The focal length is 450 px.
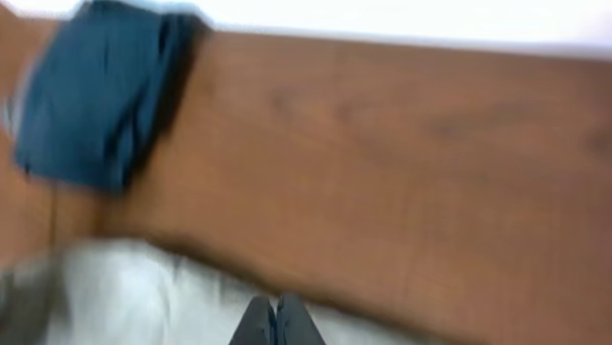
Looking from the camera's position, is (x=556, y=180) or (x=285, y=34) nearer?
(x=556, y=180)

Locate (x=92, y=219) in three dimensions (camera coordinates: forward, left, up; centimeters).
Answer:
(57.9, 28.8, -6.4)

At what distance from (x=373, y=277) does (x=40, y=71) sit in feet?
1.893

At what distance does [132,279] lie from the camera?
0.502 metres

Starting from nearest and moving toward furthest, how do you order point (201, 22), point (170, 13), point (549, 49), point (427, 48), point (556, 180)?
point (556, 180)
point (549, 49)
point (427, 48)
point (170, 13)
point (201, 22)

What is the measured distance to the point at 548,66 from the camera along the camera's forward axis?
0.442 meters

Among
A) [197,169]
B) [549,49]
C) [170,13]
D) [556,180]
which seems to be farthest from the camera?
[170,13]

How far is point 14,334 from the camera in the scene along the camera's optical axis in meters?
0.504

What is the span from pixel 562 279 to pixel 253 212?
29.4 cm

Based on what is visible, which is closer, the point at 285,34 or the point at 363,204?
the point at 363,204

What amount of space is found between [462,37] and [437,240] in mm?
213

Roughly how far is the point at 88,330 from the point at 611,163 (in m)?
0.557

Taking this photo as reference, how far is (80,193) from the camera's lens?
607mm

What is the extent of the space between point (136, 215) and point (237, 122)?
17.6 cm

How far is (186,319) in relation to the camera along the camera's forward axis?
0.472 metres

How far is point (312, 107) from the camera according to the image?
1.708ft

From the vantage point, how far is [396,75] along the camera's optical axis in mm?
498

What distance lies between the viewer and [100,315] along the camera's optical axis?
1.663 ft

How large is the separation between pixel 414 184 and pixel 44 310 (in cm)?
45.6

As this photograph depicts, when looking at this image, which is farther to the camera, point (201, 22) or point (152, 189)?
point (201, 22)

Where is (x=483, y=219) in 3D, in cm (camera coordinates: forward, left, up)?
(41.0, -15.8, -4.2)

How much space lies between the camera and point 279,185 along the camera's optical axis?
498 mm

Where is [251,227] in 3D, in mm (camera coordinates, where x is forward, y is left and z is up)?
(489, 61, -61)
